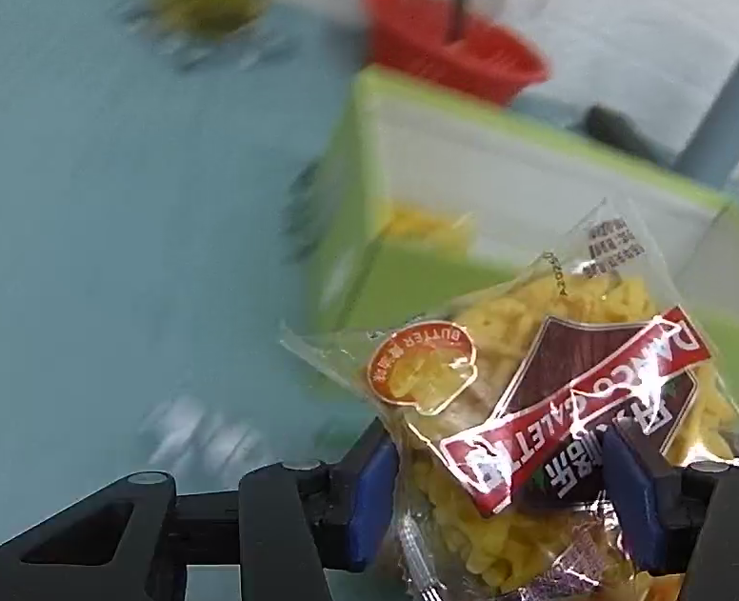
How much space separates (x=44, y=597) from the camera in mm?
69

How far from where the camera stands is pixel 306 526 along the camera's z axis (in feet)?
0.286

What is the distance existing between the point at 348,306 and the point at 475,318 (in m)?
0.134

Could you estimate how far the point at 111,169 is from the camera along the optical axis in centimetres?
38.7

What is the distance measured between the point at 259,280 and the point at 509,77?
1.069ft

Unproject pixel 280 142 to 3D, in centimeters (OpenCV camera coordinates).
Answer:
(-6.3, -10.7, 47.7)

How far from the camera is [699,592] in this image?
0.065m

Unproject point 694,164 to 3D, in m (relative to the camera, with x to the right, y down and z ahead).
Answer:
(0.342, -0.145, 0.687)

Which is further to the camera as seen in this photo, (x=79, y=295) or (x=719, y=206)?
(x=719, y=206)

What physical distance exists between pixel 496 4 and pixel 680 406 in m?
0.576

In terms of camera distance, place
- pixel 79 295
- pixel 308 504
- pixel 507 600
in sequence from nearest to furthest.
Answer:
pixel 308 504
pixel 507 600
pixel 79 295

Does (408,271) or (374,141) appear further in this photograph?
(374,141)

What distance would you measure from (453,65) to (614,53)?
287mm

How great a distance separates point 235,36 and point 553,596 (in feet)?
1.804

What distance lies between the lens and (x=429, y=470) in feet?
0.447

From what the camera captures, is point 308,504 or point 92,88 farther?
point 92,88

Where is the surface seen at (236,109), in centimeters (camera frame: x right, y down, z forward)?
(-9.8, -13.4, 49.0)

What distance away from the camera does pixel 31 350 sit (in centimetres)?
27.7

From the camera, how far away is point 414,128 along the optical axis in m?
0.406

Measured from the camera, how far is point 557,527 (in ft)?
0.431

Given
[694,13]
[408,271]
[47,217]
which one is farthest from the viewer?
[694,13]

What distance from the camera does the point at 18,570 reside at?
7.3 centimetres

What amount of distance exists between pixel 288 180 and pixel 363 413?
18.5cm
